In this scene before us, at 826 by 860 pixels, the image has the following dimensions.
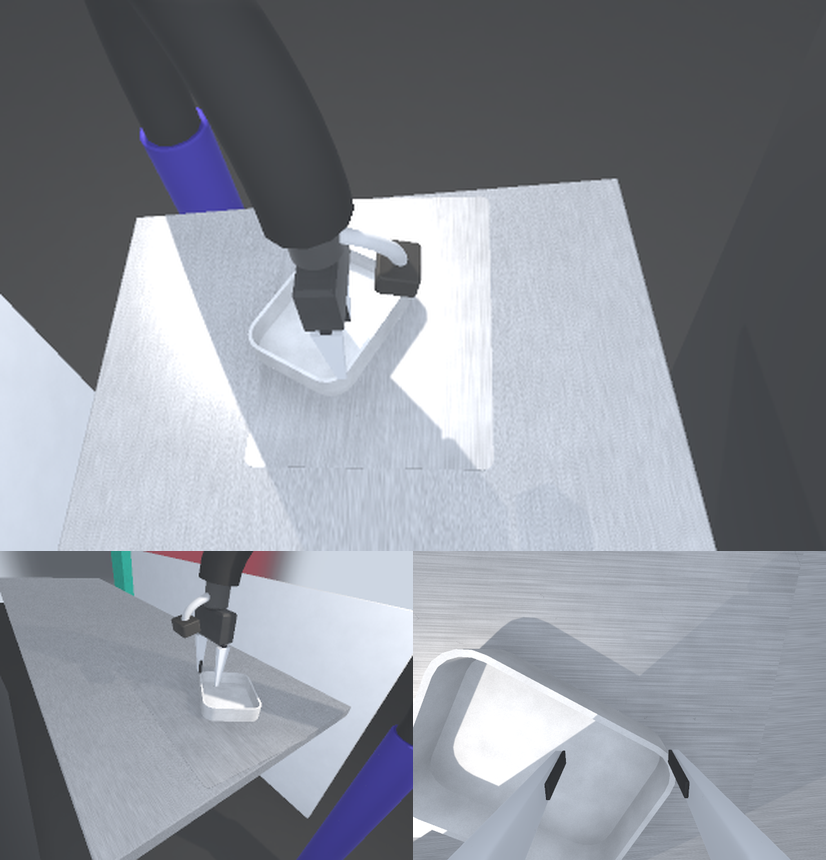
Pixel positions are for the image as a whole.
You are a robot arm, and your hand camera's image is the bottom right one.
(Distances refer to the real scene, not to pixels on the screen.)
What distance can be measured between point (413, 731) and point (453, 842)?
0.386 ft

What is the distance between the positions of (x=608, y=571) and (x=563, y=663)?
63 mm

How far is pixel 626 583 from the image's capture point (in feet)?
0.434

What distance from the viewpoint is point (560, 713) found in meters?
0.150

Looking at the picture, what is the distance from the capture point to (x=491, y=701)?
0.477 ft

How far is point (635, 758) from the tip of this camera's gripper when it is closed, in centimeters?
3.7

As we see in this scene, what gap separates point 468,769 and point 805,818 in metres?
0.278

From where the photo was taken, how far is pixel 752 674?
0.493 feet

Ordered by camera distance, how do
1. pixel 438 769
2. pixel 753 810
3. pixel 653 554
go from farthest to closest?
1. pixel 753 810
2. pixel 438 769
3. pixel 653 554

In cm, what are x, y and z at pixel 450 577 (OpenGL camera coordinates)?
(-10.1, 7.7, -12.8)

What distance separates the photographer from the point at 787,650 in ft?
0.484

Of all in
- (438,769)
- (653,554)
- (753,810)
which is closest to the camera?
(653,554)

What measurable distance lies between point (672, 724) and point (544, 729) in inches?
3.61

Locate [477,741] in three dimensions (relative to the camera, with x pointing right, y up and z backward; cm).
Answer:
(-10.1, -2.5, -15.3)

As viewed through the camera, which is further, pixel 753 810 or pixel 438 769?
pixel 753 810

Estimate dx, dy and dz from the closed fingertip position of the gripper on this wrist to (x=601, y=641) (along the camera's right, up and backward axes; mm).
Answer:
(-11, 73, -14)

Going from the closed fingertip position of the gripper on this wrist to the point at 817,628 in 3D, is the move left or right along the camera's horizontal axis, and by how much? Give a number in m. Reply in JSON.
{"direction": "right", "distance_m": 0.135}

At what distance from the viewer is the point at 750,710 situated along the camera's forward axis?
0.157 meters

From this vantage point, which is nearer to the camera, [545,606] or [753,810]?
[545,606]

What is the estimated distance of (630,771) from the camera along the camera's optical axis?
0.164 meters

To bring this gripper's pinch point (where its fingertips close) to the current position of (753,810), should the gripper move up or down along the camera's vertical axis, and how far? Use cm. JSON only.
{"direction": "down", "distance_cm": 5.9}

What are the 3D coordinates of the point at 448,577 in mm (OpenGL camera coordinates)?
(-102, 76, -128)

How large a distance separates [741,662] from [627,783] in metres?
0.120

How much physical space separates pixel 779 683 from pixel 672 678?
78mm

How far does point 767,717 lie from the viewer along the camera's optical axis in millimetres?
160

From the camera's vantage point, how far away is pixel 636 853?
190 millimetres
